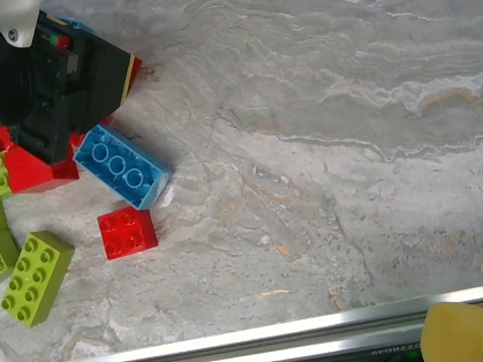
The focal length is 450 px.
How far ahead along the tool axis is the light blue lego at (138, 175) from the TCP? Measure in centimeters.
21 centimeters.

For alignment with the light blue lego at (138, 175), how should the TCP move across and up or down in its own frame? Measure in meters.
0.04 meters left, then 0.07 meters down.

